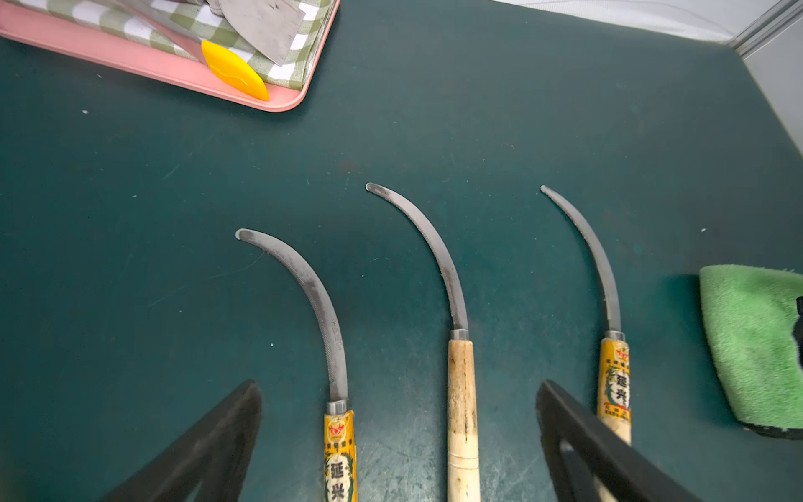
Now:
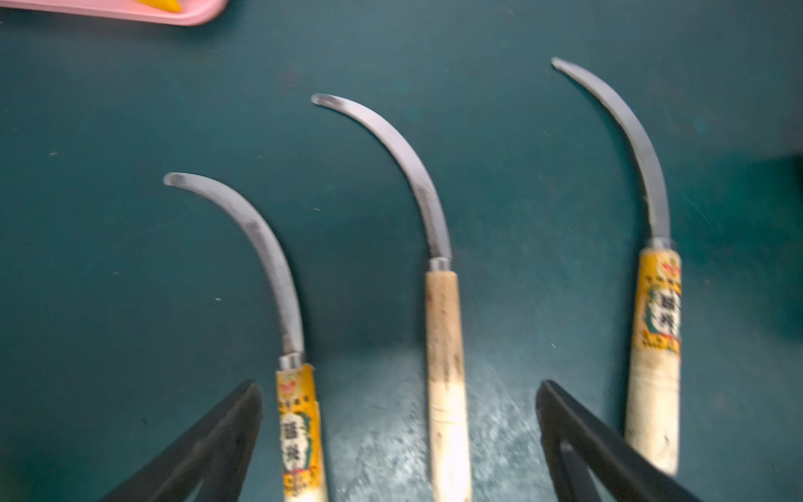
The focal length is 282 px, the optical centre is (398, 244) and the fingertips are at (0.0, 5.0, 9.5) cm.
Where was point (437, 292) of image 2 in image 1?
[460, 357]
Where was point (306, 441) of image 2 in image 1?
[349, 481]
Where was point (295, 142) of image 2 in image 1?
[348, 218]
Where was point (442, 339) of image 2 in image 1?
[462, 396]
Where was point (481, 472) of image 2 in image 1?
out of view
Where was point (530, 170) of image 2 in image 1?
[525, 266]
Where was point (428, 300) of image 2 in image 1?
[451, 363]
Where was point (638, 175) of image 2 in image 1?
[598, 280]
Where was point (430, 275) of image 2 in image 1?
[454, 343]
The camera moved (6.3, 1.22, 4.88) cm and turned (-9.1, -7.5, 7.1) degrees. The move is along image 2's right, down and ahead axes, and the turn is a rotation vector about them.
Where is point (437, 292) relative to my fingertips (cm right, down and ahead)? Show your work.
Same point in image 1: (460, 357)
Lens distortion: small
Without the rotation = (460, 357) rotated by (9.1, 7.5, -7.1) degrees = (507, 301)
Shift in x = 507 − 437 = 70 px
Pixels from centre = 507 − 398 = 109 px
Depth = (focal length × move right − pixels from centre × move ahead) ÷ shift = (282 × 6.3 − 109 × 4.88) ÷ 70 = (1776.6 − 531.92) ÷ 70 = 1244.68 ÷ 70 = 17.8 cm
Right of the camera ≈ 2.5 cm
Down from the camera ≈ 2.8 cm
Offset = (right, down, depth) − fingertips = (2.5, 2.8, 17.8) − (0.0, 5.0, 9.5) = (2.5, -2.2, 8.3) cm
Between the fingers? no
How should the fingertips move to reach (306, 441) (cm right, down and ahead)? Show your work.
Same point in image 1: (349, 481)
Lens distortion: small
Without the rotation = (349, 481) rotated by (9.1, 7.5, -7.1) degrees = (413, 413)
Shift in x = 413 − 306 = 107 px
Pixels from centre = 413 − 398 = 15 px
Depth = (focal length × move right − pixels from centre × move ahead) ÷ shift = (282 × 6.3 − 15 × 4.88) ÷ 107 = (1776.6 − 73.2) ÷ 107 = 1703.4 ÷ 107 = 15.9 cm
Right of the camera ≈ -5.2 cm
Down from the camera ≈ 10.4 cm
Offset = (right, down, depth) − fingertips = (-5.2, 10.4, 15.9) − (0.0, 5.0, 9.5) = (-5.2, 5.4, 6.4) cm
Between the fingers? no
